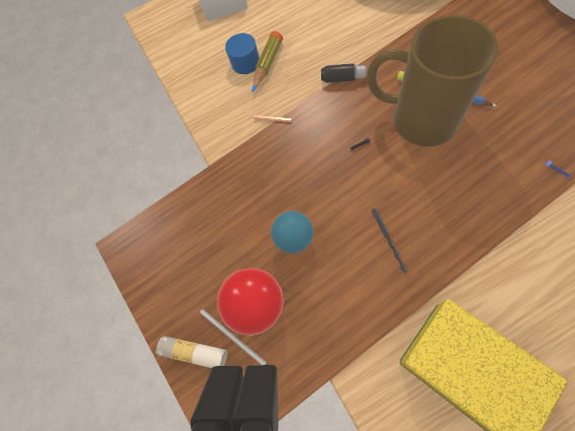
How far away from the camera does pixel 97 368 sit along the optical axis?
3.599 ft

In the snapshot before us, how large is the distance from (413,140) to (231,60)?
246 mm

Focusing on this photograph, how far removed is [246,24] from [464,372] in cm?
49.0

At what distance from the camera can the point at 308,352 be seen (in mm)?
345

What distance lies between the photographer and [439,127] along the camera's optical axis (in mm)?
372

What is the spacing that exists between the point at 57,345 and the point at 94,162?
0.642 meters

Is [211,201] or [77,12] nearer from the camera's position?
[211,201]

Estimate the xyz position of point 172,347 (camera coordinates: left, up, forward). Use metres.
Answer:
(0.109, -0.125, 0.345)

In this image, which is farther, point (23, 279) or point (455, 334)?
point (23, 279)

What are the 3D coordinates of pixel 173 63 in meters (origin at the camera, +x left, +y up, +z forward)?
(0.155, 0.206, 0.500)

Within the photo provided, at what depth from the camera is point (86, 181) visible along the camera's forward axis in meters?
1.342

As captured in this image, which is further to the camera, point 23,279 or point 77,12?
point 77,12

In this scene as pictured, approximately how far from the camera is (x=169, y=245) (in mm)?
403

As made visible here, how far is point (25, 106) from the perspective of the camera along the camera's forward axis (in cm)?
151.3

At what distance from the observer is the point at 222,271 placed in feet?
1.262

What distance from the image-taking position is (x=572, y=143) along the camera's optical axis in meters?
0.386

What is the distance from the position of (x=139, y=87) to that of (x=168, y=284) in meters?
1.317
